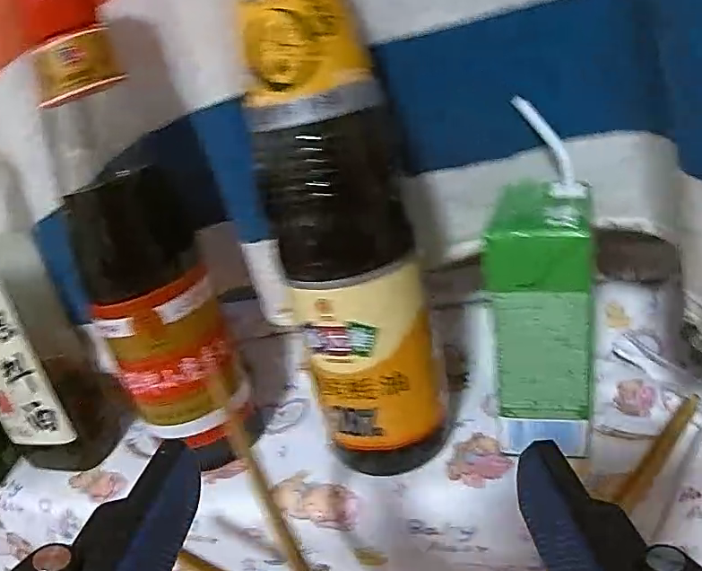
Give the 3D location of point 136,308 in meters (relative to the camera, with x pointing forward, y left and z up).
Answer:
(0.231, 0.095, -0.010)

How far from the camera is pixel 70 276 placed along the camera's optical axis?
27.0 cm

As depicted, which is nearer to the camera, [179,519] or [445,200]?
[179,519]

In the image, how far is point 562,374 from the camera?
0.669 feet

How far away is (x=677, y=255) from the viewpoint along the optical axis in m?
0.275

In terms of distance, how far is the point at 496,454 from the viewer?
0.773ft

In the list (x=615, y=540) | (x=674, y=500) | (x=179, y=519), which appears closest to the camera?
(x=615, y=540)

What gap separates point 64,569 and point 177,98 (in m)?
0.226

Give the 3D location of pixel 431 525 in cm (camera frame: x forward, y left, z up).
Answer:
(22.4, -3.5, -10.5)

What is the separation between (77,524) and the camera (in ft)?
0.855

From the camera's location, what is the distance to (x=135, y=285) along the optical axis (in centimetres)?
23.1

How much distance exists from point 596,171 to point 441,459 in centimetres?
14.8

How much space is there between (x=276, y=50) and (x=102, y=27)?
97mm

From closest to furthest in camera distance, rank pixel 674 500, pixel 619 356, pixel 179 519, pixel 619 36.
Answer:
pixel 179 519, pixel 619 36, pixel 674 500, pixel 619 356

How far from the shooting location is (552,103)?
0.708 feet

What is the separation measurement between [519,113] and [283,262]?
11.8 cm

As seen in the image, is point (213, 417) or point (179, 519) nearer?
point (179, 519)

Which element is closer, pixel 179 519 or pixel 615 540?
pixel 615 540

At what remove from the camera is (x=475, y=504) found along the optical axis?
22.1 cm

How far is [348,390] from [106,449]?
0.174 meters

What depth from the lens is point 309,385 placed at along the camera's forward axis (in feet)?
1.056

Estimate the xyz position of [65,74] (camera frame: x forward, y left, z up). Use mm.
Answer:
(200, 122, 90)

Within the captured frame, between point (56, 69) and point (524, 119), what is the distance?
0.667 feet
